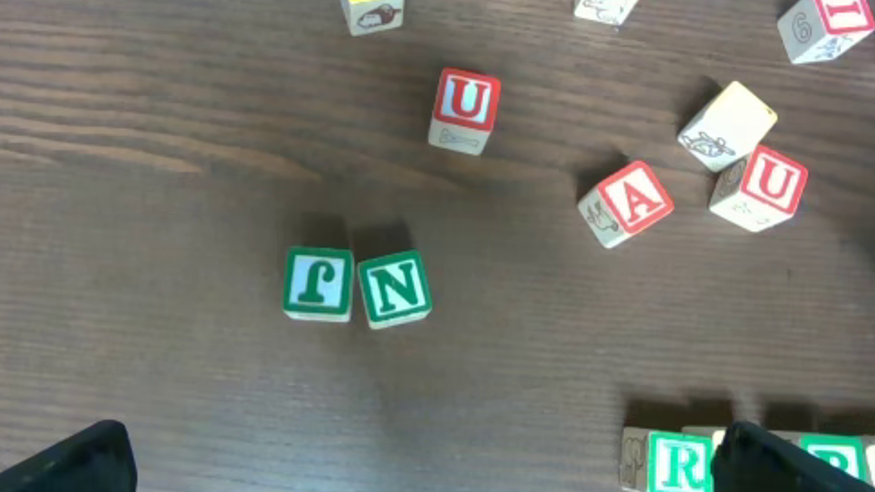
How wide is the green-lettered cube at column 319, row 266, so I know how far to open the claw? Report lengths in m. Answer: 0.030 m
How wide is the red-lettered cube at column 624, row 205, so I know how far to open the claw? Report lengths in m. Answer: 0.038 m
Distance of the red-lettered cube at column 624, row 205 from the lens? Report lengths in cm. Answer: 28.5 cm
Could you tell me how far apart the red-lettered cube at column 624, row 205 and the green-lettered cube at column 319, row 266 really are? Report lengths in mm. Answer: 149 mm
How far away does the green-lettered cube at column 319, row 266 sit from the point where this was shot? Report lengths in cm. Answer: 26.8 cm
